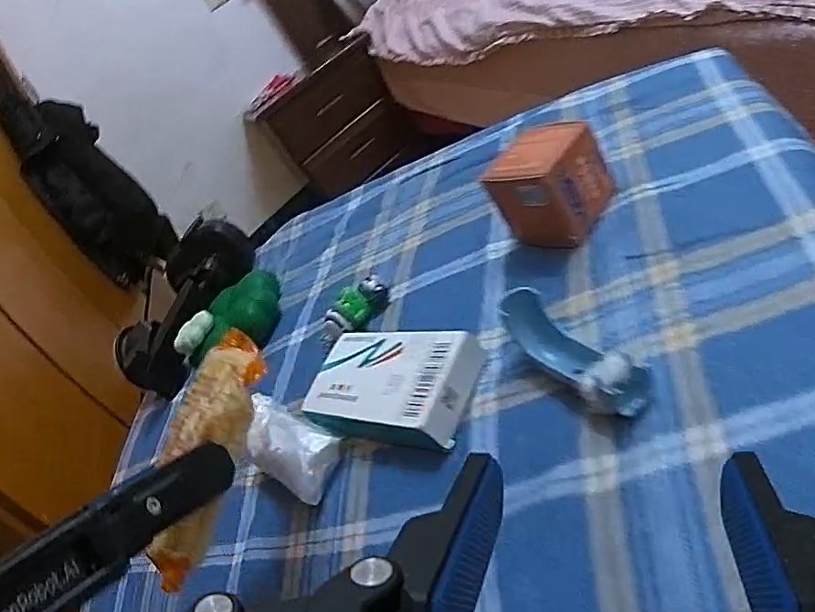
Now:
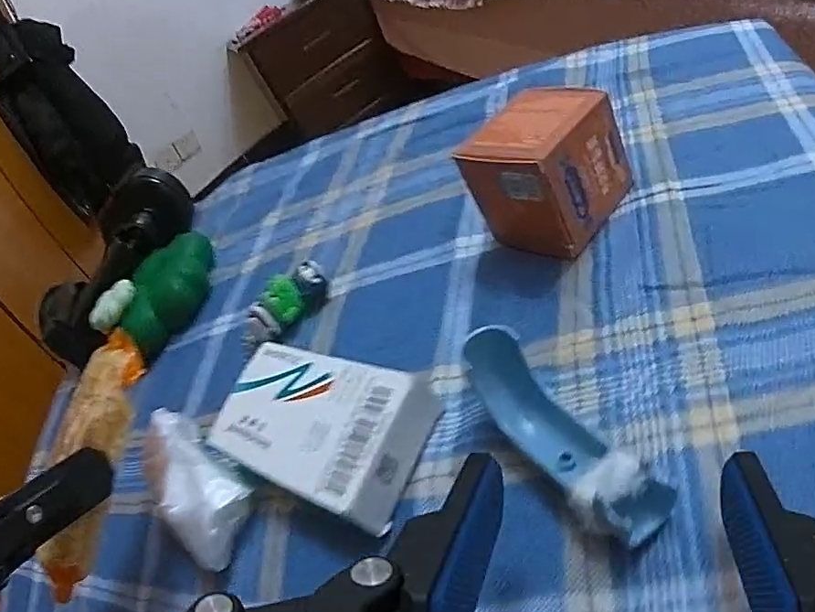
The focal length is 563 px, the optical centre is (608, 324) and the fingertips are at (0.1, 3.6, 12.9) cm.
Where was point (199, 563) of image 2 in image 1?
[300, 499]
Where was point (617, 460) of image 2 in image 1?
[612, 360]
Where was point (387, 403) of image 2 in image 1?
[448, 352]
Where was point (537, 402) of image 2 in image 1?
[557, 339]
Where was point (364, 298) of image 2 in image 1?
[418, 298]
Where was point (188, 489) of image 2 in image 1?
[289, 440]
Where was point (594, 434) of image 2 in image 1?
[597, 351]
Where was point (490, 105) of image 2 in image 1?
[502, 144]
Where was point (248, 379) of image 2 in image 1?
[332, 360]
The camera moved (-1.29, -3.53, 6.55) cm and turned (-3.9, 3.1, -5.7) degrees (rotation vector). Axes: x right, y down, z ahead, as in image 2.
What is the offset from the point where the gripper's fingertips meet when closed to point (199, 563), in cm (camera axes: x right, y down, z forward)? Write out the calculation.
Match in image 1: (300, 499)
Lens distortion: too large to triangulate
Depth: about 14.7 cm
Right of the camera: about -14.6 cm
Down from the camera: about 8.5 cm
Offset = (right, down, depth) - fingertips = (-14.6, 8.5, 14.7) - (0.1, 3.6, 12.9) = (-14.7, 4.9, 1.8) cm
Between the fingers? no
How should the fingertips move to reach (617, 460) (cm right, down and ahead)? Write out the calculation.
Match in image 1: (612, 360)
Lens distortion: small
Without the rotation = (612, 360) rotated by (3.9, -3.1, 5.7) degrees = (580, 320)
Disparity in y = 320 - 460 = -140 px
Pixels from centre = 320 - 324 = -4 px
Depth = (focal length * move down - pixels from centre * move ahead) / disparity = (563 * (-3.53) - (-4) * 6.55) / (-140) = (-1987.39 - (-26.2)) / (-140) = -1961.19 / (-140) = 14.0 cm
Right of the camera = (x - centre x) * depth / focal length = (617 - 608) * 14.0 / 563 = 0.2 cm
Down from the camera = (y - centre y) * depth / focal length = (460 - 324) * 14.0 / 563 = 3.4 cm
Offset = (right, down, depth) - fingertips = (0.2, 3.4, 14.0) - (0.1, 3.6, 12.9) = (0.1, -0.2, 1.1) cm
Between the fingers? maybe
